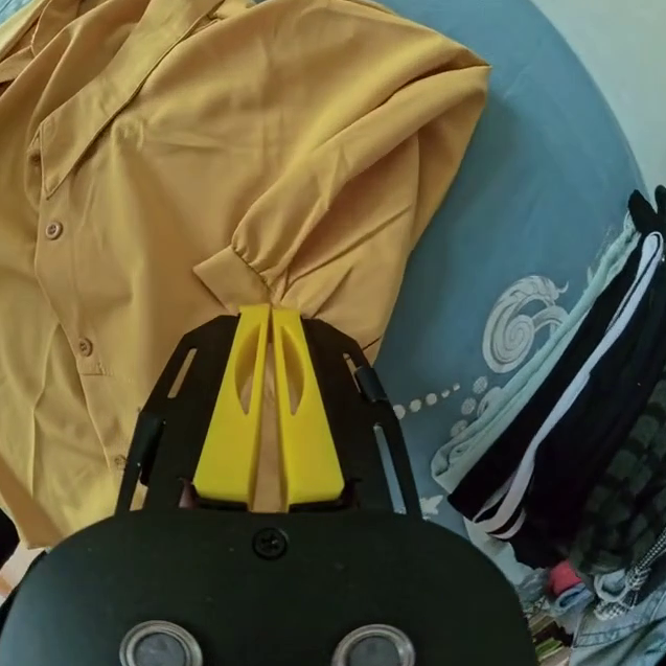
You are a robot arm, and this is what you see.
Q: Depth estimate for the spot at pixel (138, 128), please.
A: The camera's distance to the spot at pixel (138, 128) comes out to 0.158 m.
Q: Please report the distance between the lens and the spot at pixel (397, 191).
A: From the viewpoint of this photo, the spot at pixel (397, 191) is 0.179 m away.
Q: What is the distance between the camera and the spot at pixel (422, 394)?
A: In this image, the depth of the spot at pixel (422, 394) is roughly 0.267 m.
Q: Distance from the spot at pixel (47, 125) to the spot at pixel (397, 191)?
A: In the real scene, the spot at pixel (397, 191) and the spot at pixel (47, 125) are separated by 0.299 m, point to point.
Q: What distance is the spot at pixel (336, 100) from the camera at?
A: Seen from the camera, the spot at pixel (336, 100) lies at a depth of 0.176 m.
